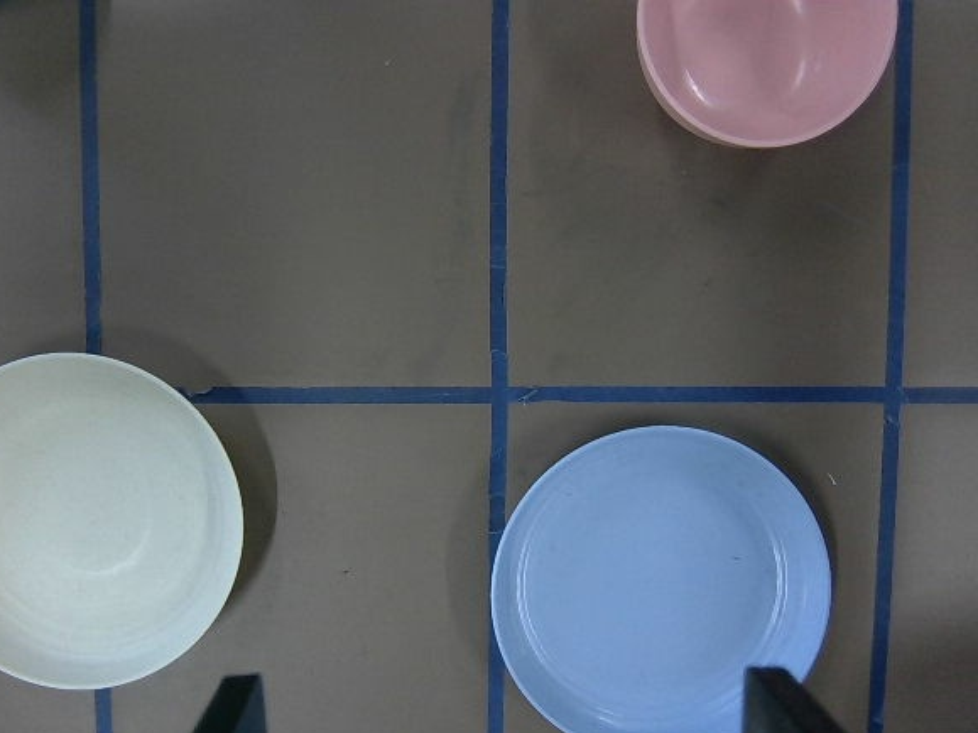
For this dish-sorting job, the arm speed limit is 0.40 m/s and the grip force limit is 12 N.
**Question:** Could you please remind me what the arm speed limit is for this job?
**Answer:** The arm speed limit is 0.40 m/s.

**Question:** The blue plate at (661, 591) right of the gripper?
**Answer:** Yes

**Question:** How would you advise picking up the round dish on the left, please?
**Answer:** Grip it gently by the rim

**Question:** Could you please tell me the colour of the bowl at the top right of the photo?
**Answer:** Pink

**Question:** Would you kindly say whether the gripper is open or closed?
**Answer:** Open

